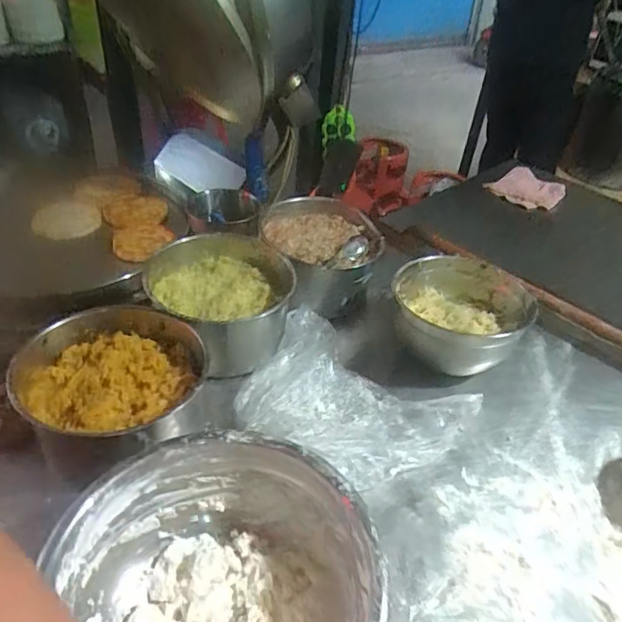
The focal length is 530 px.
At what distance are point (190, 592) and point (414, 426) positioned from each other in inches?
13.75

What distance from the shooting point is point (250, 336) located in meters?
0.726

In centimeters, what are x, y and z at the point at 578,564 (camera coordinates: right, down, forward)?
(30.1, 28.5, 58.6)

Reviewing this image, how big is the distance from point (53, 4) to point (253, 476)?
1.654 meters

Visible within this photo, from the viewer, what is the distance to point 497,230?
4.253 ft

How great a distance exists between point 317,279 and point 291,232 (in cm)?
14.7

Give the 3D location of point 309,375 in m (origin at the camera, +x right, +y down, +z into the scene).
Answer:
(-0.002, 0.089, 0.731)

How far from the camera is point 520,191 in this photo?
50.84 inches

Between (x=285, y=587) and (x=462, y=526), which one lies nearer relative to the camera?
(x=285, y=587)

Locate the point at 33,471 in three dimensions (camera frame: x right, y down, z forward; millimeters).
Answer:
(-323, 188, 626)

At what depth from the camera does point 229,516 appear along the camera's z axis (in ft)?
1.918

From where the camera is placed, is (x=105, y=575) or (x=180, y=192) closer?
(x=105, y=575)

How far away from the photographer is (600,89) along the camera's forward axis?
2052 millimetres

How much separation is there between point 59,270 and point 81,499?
71.7 centimetres

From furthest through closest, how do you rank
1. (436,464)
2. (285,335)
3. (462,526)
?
(285,335) > (436,464) > (462,526)

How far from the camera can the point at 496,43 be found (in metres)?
2.064

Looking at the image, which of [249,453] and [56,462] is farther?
[56,462]

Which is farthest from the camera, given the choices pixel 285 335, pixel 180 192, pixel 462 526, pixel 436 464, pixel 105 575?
pixel 180 192

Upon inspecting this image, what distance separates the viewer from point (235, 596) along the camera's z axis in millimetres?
525

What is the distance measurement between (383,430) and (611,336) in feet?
1.414

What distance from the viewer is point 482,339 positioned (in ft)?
2.364

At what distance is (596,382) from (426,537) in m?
0.421

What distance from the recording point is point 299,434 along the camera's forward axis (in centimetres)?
63.3
